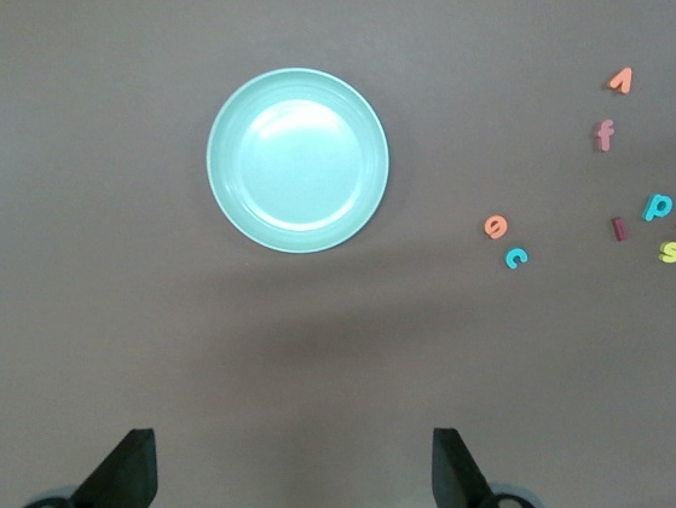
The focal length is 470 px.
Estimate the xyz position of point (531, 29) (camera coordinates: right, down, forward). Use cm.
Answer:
(20.7, -24.1, 50.9)

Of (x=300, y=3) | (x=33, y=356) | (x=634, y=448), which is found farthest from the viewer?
(x=634, y=448)

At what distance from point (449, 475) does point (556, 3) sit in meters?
0.537

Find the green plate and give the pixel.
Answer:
[299, 161]

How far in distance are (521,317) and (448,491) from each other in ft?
1.586

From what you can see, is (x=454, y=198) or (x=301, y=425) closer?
(x=454, y=198)

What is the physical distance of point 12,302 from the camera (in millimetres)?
562

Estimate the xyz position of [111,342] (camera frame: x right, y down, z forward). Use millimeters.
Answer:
(-283, 111, 574)

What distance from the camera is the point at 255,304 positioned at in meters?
0.567

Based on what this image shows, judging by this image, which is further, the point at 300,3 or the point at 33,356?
the point at 33,356

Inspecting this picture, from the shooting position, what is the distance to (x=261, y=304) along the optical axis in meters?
0.567

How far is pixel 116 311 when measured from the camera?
566 millimetres

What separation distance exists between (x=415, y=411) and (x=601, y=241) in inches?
12.05

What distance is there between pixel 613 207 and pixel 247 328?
456 mm

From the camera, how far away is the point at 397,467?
615mm

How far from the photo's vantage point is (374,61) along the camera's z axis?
513 millimetres

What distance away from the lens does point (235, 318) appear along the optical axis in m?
0.570

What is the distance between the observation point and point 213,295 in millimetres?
564
